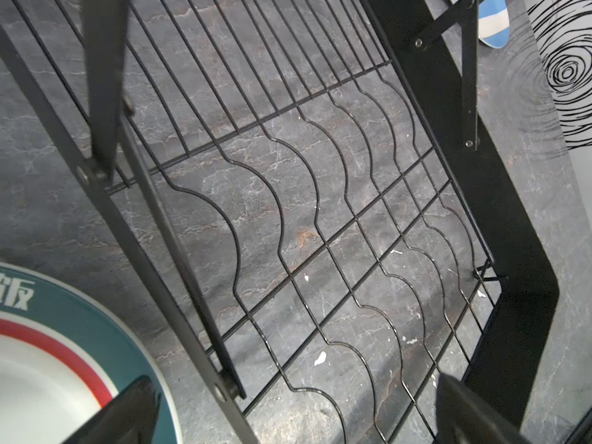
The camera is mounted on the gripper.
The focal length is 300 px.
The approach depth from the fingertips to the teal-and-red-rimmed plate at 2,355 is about twenty-eight millimetres.
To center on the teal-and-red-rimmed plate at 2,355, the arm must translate left.
